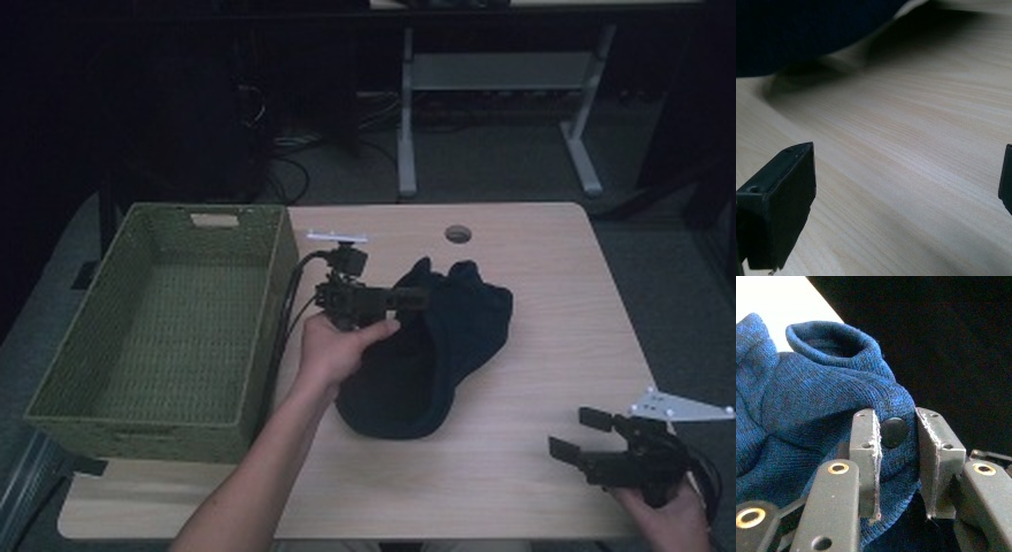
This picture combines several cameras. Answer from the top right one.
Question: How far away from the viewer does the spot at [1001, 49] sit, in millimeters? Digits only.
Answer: 209

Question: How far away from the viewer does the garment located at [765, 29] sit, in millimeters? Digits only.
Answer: 205

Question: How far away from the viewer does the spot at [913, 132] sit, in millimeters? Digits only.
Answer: 184

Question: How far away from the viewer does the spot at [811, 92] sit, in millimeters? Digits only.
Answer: 264

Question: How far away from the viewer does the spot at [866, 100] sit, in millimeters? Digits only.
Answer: 226

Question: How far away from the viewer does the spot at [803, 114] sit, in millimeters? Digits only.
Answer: 244

